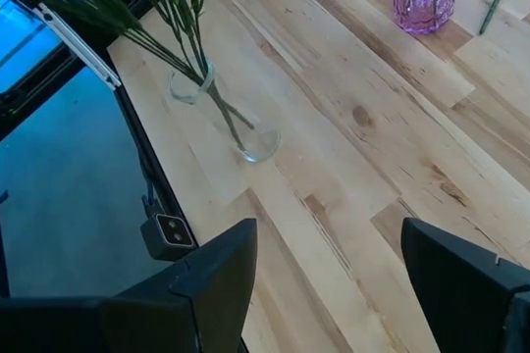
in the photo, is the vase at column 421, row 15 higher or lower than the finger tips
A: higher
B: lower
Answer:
A
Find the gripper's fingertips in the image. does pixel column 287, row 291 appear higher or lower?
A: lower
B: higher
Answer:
A
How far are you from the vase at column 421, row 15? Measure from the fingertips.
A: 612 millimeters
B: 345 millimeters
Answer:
B
